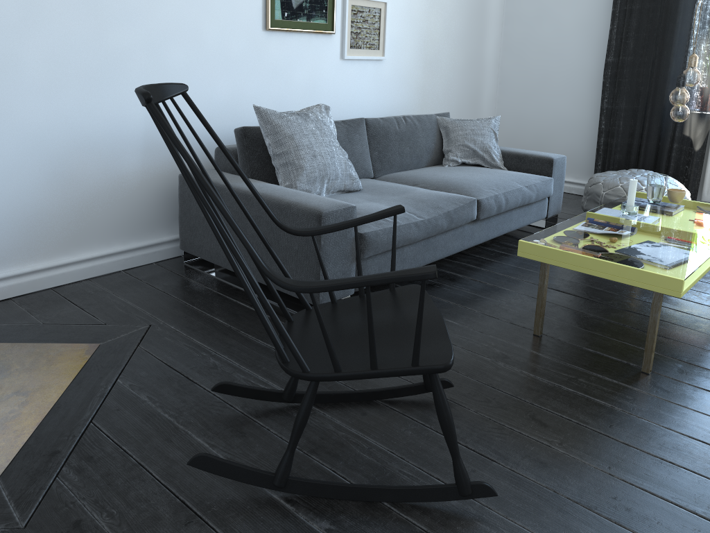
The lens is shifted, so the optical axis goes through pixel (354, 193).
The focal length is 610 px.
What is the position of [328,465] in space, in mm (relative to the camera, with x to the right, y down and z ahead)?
(-73, 740, 1664)

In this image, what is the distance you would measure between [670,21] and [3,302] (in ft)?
15.0

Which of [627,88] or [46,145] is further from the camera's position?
[627,88]

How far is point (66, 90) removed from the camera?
2727 mm

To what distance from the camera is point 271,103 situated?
11.9 feet

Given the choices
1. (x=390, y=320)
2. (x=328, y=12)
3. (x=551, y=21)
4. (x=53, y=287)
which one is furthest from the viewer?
(x=551, y=21)

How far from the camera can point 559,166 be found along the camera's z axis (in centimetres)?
406

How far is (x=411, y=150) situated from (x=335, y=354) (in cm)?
266

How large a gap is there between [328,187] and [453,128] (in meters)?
1.45

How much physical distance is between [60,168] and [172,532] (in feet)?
6.11

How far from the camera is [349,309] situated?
5.96ft

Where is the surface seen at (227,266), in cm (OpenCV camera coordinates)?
(-60, 35, 289)

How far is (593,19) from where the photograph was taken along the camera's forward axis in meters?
4.93

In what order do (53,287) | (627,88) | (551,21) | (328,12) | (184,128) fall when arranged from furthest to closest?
(551,21) → (627,88) → (328,12) → (184,128) → (53,287)

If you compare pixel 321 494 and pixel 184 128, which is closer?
pixel 321 494

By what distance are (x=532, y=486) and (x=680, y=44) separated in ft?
12.6

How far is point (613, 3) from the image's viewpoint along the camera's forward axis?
4.69 m

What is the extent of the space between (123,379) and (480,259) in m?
2.03

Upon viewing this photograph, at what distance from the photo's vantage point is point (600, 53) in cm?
494

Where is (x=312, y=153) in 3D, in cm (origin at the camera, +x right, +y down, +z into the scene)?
(-21, -19, 298)

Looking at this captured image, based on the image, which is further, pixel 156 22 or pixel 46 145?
pixel 156 22

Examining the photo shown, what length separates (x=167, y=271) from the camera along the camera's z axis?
10.1 feet

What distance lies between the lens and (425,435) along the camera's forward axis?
1.81 metres
